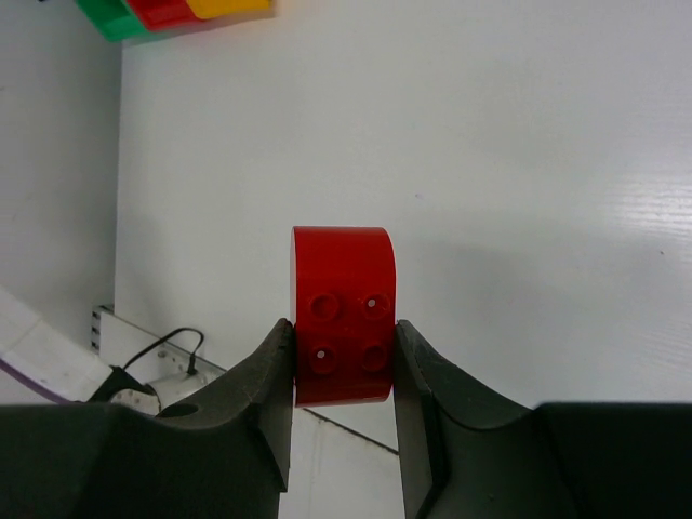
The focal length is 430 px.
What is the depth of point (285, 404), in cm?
11.1
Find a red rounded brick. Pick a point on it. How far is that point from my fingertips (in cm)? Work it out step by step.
Where the fingertips would meet: pixel (345, 329), depth ≈ 14.9 cm
Red rounded brick: pixel (343, 309), depth ≈ 13.1 cm
Ahead = object depth - fingertip depth = 13.1 - 14.9 = -1.8 cm
Right of the fingertips ≈ -0.1 cm
Down from the fingertips ≈ -0.9 cm
Total distance = sqrt(ahead^2 + right^2 + down^2) = sqrt((-1.8)^2 + (-0.1)^2 + (-0.9)^2) = 2.0 cm
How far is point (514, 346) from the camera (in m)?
0.364
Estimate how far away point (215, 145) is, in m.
0.576
